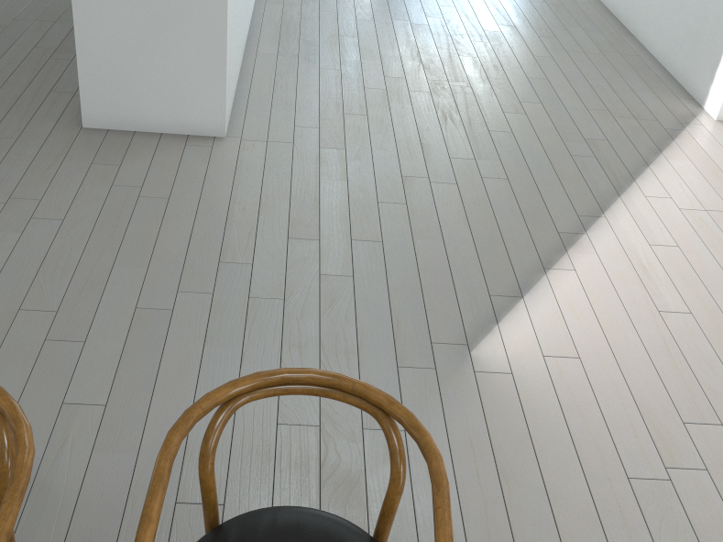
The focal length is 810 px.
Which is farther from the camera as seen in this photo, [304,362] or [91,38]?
[91,38]

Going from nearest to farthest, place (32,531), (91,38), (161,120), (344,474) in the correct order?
(32,531) → (344,474) → (91,38) → (161,120)

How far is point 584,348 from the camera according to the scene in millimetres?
2953

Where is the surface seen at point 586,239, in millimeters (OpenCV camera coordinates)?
(973, -137, 3560)

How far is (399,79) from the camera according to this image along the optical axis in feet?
15.9

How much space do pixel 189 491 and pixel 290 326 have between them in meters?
0.77

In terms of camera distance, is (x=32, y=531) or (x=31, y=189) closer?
(x=32, y=531)

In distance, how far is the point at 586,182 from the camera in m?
4.00

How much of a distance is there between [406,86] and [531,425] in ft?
8.77

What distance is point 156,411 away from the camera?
249 centimetres

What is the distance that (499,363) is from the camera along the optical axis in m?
2.84

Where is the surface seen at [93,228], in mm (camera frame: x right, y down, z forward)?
(-1079, -170, 3237)

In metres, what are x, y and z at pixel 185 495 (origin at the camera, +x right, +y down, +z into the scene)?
(-0.48, 0.61, 2.25)

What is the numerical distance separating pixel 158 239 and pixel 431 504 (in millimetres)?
1555

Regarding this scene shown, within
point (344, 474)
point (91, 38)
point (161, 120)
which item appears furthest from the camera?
point (161, 120)

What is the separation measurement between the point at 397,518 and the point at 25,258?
172cm

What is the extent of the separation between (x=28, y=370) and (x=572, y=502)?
170 cm

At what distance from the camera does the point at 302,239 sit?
3.33m

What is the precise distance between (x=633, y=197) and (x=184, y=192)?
83.3 inches

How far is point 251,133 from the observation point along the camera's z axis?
4063 mm

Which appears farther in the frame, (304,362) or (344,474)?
(304,362)

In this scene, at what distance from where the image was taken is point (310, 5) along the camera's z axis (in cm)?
584

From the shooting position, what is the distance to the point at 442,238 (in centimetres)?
345
